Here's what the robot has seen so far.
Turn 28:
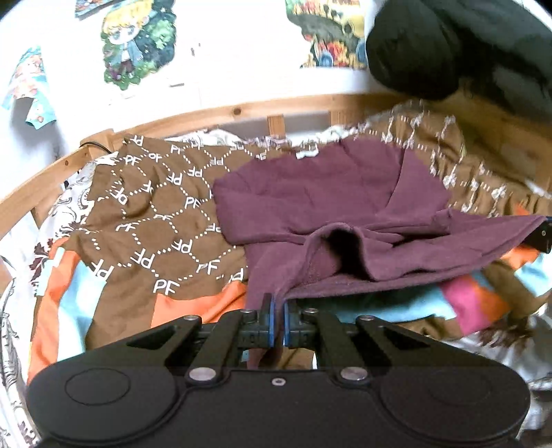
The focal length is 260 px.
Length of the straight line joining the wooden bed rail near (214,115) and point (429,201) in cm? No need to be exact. Approx. 58 cm.
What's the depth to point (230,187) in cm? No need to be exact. Approx. 51 cm.
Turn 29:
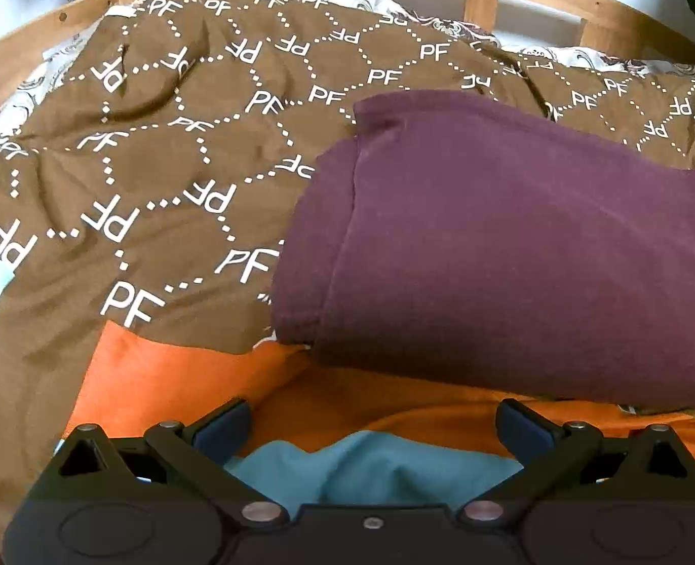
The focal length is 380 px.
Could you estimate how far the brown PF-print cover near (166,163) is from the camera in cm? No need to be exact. Approx. 24 cm.
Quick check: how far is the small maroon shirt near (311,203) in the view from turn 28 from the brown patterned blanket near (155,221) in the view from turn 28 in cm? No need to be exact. Approx. 28 cm.
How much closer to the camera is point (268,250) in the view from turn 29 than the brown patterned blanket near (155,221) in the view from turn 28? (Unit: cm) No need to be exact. 16 cm.
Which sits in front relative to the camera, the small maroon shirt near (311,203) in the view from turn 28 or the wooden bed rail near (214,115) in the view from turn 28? The small maroon shirt.
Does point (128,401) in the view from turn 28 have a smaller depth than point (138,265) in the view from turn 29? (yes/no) Yes.
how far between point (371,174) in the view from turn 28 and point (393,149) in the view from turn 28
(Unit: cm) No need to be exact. Approx. 11 cm.
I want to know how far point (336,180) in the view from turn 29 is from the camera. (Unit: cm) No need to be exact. Approx. 25 cm.
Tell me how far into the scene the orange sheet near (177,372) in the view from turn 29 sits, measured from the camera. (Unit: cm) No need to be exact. Approx. 17 cm.
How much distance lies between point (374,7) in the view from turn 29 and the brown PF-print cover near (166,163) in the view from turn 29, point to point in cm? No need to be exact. Approx. 37 cm.
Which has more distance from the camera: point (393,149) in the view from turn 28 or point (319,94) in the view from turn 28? Point (319,94) in the view from turn 28.
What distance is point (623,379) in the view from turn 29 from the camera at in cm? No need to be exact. Approx. 14 cm.
